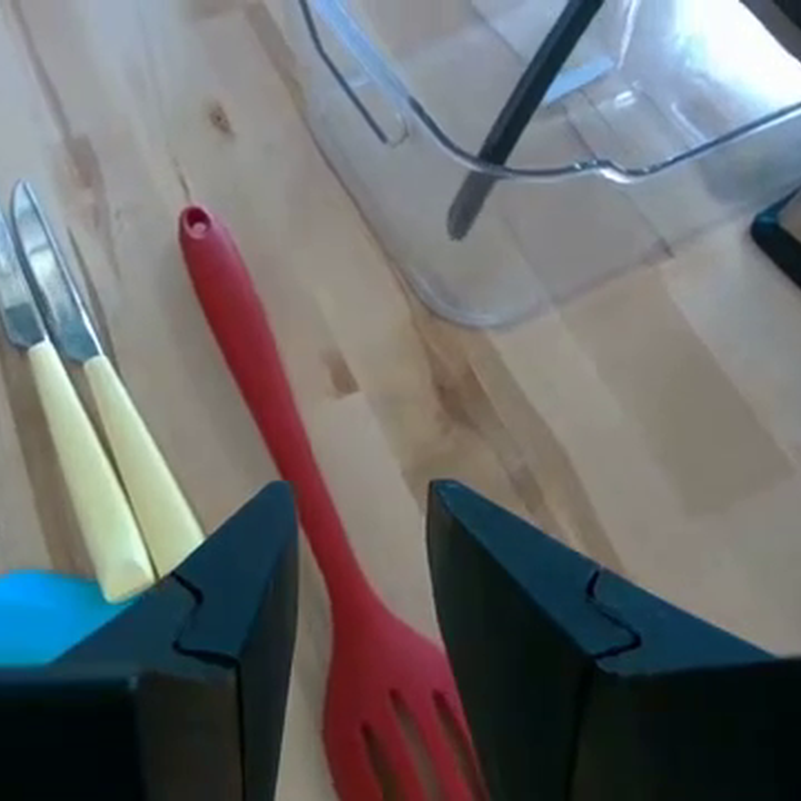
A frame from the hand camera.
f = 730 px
tcp to the red spatula along the approach axis, how far
Measure in metres. -> approx. 0.079 m
What up/down adjustment of the end effector, in its own frame, centers it on the red spatula? Measure in metres. -> down 0.117 m
left/right distance from the fingertips to the red spatula
Measure in metres. -> right 0.015 m
